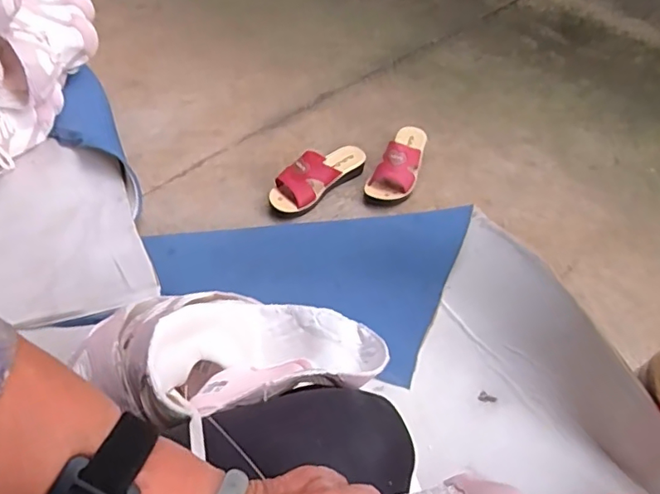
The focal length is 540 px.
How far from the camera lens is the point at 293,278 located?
89.4 cm

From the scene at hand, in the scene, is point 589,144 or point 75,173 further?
point 589,144

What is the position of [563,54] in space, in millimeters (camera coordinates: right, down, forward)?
(614, -508, 1430)

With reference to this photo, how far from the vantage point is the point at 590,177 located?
1.136 m

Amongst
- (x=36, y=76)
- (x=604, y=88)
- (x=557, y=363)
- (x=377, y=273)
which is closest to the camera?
(x=557, y=363)

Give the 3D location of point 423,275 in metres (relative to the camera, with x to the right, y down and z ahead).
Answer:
(0.152, 0.047, 0.886)

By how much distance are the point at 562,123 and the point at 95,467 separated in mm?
1248

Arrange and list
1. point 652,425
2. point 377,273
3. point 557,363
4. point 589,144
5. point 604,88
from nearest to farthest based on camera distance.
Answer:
point 652,425 → point 557,363 → point 377,273 → point 589,144 → point 604,88

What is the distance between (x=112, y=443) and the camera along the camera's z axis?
0.833 ft

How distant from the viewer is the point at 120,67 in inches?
51.57

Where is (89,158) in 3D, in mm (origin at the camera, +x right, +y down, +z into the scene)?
(-462, -169, 1042)

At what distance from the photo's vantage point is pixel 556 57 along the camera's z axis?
4.660 ft

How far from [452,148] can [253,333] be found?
2.532ft

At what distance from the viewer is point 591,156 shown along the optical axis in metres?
1.184

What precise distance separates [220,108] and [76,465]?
1.071 metres

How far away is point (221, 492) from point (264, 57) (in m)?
1.215

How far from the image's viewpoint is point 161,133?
3.883ft

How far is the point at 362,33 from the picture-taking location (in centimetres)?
144.7

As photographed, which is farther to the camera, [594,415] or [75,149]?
[75,149]

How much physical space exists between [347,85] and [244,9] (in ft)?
1.213

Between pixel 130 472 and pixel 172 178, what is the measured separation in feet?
2.975

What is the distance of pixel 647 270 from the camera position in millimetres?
956

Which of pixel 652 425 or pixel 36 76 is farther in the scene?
pixel 36 76
